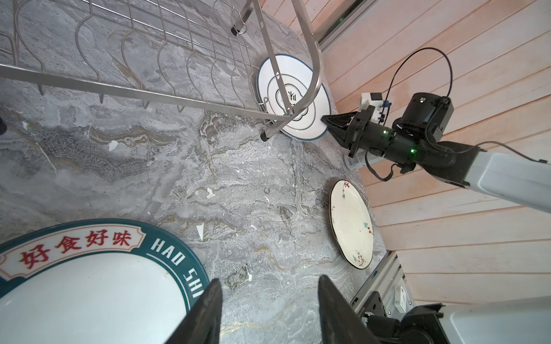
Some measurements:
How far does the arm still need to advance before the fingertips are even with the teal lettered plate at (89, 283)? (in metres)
It's 0.054 metres.

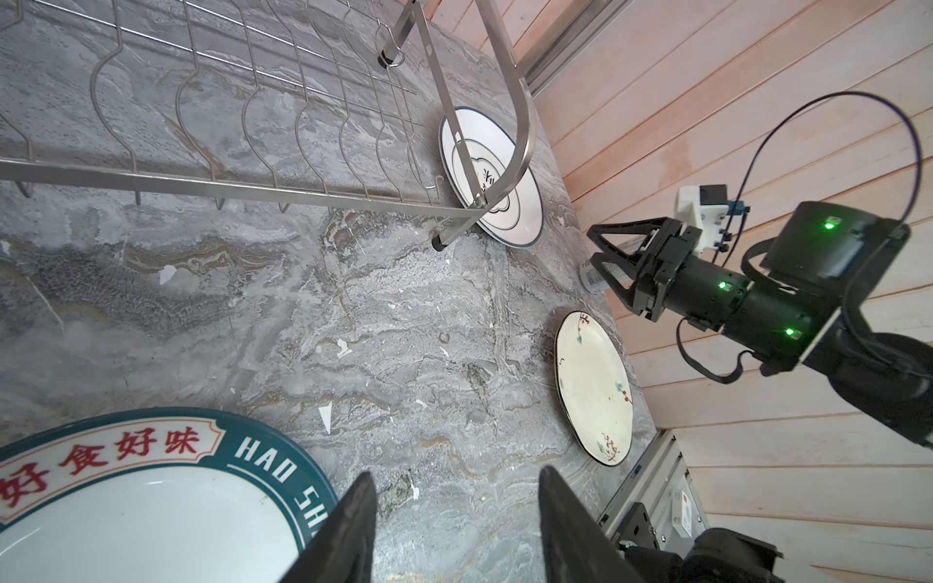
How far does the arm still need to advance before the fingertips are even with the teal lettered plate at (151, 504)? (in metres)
It's 0.048 metres.

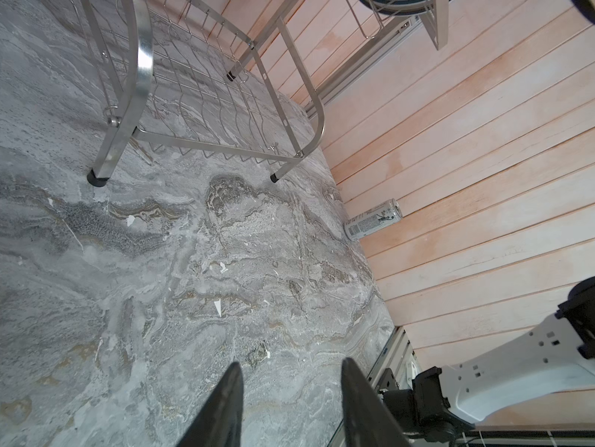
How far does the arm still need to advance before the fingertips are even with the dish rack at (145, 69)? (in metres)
It's 0.151 metres.

